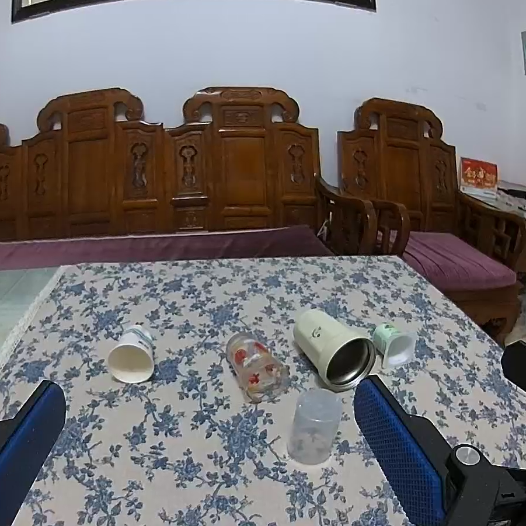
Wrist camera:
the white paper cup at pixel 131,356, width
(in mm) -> Something like 68mm.
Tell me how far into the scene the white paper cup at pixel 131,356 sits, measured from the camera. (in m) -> It's roughly 0.520m from the lens.
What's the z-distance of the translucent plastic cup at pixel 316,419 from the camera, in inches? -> The depth is 14.0in.
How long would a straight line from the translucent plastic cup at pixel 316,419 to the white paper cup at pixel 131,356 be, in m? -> Around 0.287m, point to point.
